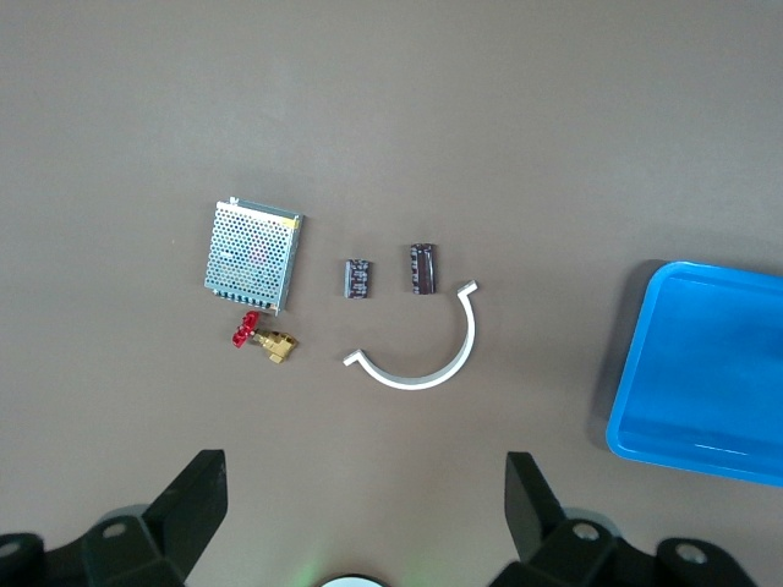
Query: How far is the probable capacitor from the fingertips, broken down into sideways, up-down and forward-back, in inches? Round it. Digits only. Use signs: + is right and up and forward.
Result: [2, 2, 17]
